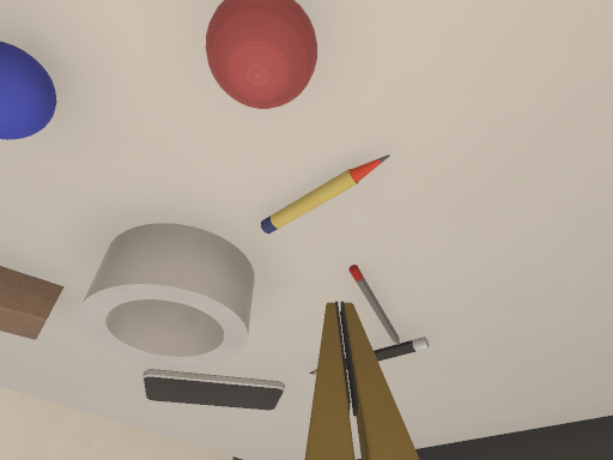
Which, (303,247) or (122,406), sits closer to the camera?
(303,247)

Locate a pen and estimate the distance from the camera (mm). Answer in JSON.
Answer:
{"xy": [319, 195], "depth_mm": 221}

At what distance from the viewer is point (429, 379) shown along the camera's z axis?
43.1 cm

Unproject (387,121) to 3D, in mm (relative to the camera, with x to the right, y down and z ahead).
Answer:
(41, -55, 195)

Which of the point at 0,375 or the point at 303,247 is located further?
the point at 0,375

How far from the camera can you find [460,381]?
43.5 cm

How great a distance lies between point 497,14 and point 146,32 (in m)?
0.148

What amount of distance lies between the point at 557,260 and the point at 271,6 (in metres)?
0.262

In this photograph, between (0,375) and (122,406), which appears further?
(122,406)

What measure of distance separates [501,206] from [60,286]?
1.062 ft

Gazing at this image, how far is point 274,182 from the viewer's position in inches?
8.84

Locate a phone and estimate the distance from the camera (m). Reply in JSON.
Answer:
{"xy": [212, 389], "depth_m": 0.432}

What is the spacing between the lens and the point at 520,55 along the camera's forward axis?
172 mm

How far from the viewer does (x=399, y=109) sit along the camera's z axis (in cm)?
19.1

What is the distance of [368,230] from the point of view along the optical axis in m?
0.254

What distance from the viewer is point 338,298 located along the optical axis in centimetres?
31.3

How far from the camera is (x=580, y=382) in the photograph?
1.437 ft

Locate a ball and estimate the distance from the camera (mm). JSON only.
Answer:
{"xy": [261, 50], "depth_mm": 130}

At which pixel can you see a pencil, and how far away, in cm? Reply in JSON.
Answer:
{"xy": [374, 302], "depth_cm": 30.5}

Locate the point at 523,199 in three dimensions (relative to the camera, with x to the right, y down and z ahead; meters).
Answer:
(0.133, -0.019, 0.234)
